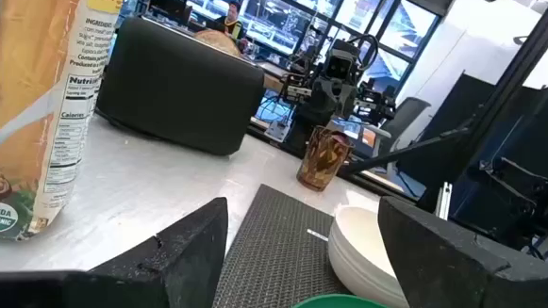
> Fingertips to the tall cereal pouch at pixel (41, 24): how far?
Something like 231 millimetres.
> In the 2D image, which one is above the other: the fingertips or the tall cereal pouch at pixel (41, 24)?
In the 2D image, the tall cereal pouch at pixel (41, 24) is above the fingertips.
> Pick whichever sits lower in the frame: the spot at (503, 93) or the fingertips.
The fingertips are lower in the frame.
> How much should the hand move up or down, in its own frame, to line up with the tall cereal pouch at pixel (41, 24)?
You'd move 71 millimetres up.
